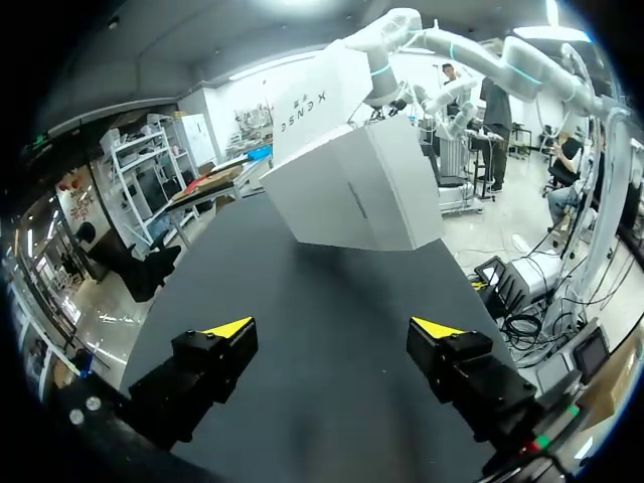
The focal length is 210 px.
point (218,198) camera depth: 195.2 cm
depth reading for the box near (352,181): 20.7 cm
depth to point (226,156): 370.3 cm
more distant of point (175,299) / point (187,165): point (187,165)
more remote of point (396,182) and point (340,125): point (340,125)
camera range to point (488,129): 137.8 cm
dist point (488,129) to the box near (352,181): 219.0 cm
